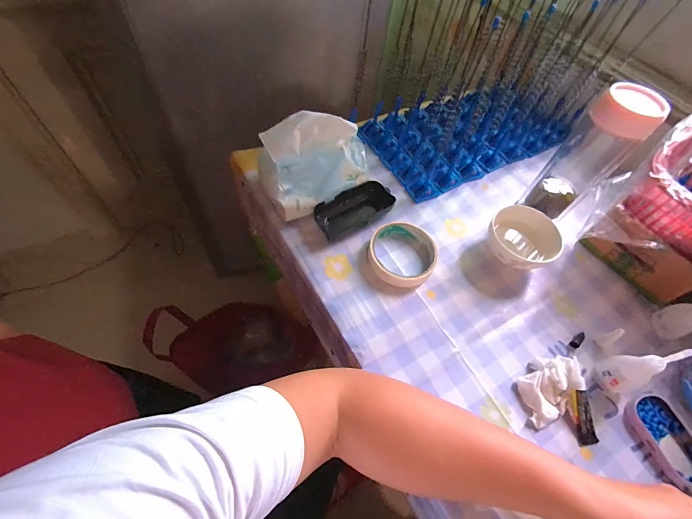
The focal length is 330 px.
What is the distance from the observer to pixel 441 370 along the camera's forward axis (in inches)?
14.15

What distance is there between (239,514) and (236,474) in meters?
0.03

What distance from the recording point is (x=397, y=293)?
0.40 m

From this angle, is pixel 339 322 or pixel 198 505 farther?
pixel 339 322

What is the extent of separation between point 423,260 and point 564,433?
0.23 meters

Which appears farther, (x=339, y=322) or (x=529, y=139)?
(x=529, y=139)

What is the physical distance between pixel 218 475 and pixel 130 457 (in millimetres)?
51

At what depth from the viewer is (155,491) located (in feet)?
0.59

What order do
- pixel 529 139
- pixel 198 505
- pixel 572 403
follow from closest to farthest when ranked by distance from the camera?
1. pixel 198 505
2. pixel 572 403
3. pixel 529 139

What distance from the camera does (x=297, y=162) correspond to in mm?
422

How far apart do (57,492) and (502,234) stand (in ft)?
1.47

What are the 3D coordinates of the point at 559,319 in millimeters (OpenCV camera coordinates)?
(259, 73, 403)

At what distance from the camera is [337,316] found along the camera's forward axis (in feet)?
1.24

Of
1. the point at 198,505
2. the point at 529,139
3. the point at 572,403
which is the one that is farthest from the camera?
the point at 529,139

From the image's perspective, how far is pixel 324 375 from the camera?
11.69 inches

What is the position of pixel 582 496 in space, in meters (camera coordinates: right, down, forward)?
(0.169, 0.169, 0.237)

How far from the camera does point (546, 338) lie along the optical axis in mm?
390

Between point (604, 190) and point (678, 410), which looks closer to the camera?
point (678, 410)

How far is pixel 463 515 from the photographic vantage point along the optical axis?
0.29 m

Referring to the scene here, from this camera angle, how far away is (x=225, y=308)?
90.6 centimetres

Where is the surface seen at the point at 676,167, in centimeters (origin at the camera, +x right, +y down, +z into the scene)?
(39.3, -11.0, 39.5)

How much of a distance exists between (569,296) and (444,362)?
0.647 feet

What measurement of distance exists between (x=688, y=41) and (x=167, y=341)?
3.833 ft
